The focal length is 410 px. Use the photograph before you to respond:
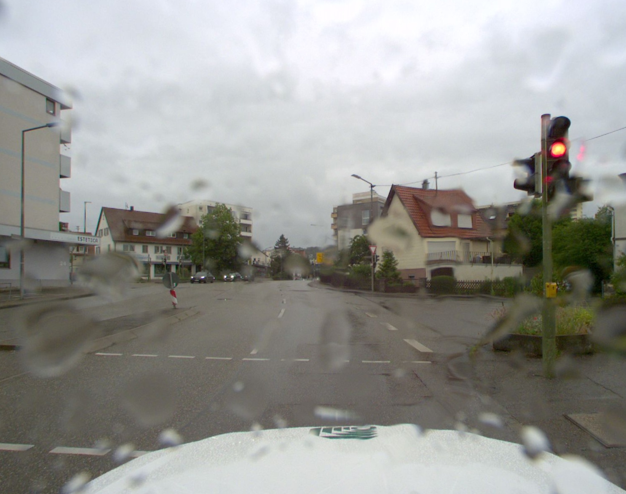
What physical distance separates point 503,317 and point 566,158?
11.1 feet

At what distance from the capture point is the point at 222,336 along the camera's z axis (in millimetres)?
9674

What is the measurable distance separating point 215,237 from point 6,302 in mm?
52414

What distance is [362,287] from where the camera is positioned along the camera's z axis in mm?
32945

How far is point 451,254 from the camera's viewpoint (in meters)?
33.0

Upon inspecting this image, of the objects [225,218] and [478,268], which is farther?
[225,218]

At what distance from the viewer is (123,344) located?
8.61 meters

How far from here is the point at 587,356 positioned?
6168mm

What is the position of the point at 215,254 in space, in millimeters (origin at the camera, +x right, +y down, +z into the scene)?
(-16929, 1416, 73232)

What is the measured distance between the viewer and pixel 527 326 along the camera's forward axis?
276 inches

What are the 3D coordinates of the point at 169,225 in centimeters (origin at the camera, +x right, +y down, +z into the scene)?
(-2729, -382, 8052)

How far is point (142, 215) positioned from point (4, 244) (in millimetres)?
52214

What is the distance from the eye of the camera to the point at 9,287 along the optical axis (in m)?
28.8

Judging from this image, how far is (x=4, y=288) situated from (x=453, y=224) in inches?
1291

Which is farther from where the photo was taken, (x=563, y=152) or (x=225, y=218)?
(x=225, y=218)

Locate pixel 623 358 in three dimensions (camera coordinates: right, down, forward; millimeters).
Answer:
(4716, 1671, 5824)

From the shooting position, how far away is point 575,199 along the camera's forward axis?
5112 millimetres

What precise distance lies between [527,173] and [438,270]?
26294 mm

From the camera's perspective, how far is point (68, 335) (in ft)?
29.2

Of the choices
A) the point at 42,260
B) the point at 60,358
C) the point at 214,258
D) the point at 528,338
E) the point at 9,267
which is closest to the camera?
the point at 528,338

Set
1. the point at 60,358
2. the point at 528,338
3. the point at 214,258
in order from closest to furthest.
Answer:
the point at 528,338, the point at 60,358, the point at 214,258

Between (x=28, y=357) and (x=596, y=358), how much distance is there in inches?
370

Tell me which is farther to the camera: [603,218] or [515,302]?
[603,218]
